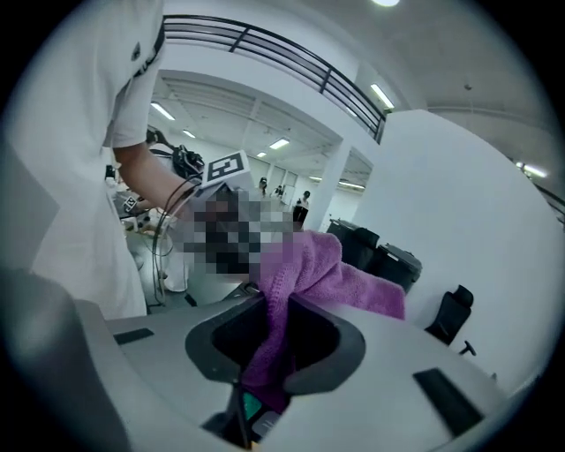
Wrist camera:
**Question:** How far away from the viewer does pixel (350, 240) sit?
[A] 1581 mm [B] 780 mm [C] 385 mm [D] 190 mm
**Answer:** [A] 1581 mm

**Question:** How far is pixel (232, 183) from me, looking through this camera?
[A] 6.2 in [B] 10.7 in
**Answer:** [A] 6.2 in

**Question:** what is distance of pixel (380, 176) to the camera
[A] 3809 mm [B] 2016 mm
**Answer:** [B] 2016 mm

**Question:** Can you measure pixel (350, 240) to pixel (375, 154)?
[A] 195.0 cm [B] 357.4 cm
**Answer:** [A] 195.0 cm

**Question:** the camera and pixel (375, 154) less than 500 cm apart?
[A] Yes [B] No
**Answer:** [A] Yes

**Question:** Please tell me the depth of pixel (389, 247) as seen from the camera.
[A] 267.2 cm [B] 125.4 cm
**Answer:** [B] 125.4 cm

